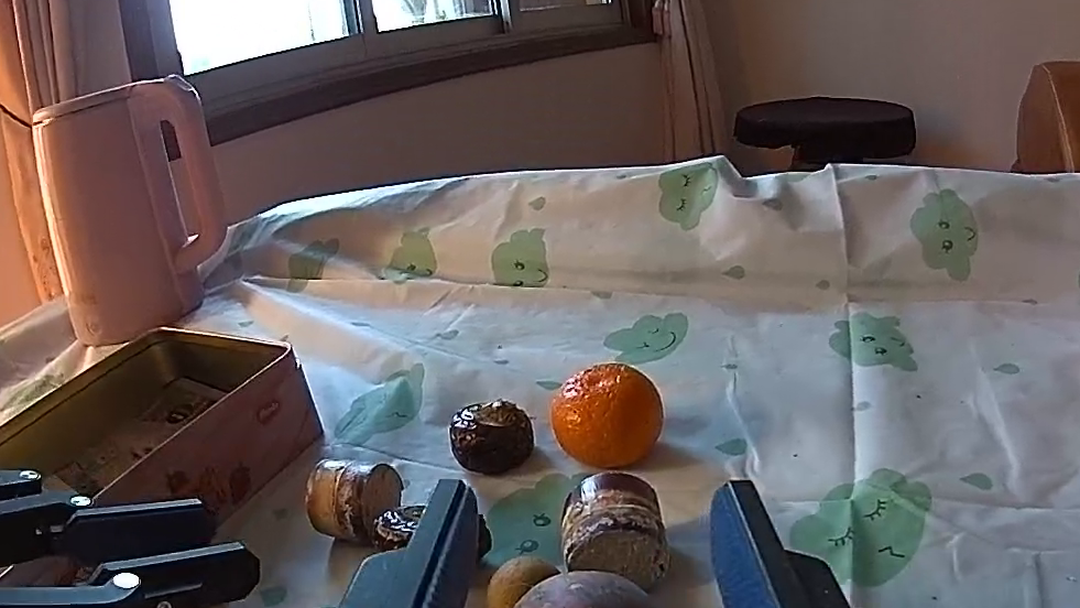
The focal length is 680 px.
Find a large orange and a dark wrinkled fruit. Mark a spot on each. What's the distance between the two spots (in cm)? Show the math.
Large orange: at (609, 415), depth ≈ 26.5 cm
Dark wrinkled fruit: at (492, 435), depth ≈ 27.9 cm
Offset in the image plane ≈ 4.9 cm
Depth offset = 27.9 - 26.5 = 1.4 cm
Straight-line distance = sqrt(offset in the image plane^2 + depth offset^2) = sqrt(4.9^2 + 1.4^2) = 5.1 cm
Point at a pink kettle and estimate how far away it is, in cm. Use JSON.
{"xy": [131, 216], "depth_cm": 47.0}
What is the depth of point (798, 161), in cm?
207.0
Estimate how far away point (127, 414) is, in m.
0.351
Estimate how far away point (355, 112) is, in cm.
144.3
